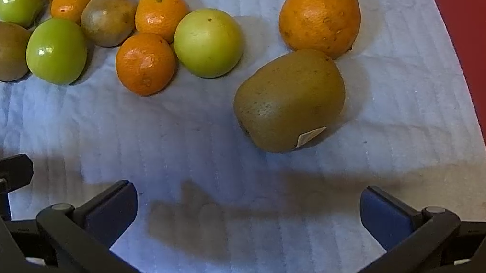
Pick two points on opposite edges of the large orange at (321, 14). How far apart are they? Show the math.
Actual size ≈ 5.1 cm
Edges: (282, 6), (360, 23)
Size in the image = sqrt((360 - 282)^2 + (23 - 6)^2) = 80 px
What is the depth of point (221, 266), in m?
0.189
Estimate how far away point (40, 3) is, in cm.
27.3
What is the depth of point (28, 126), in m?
0.237
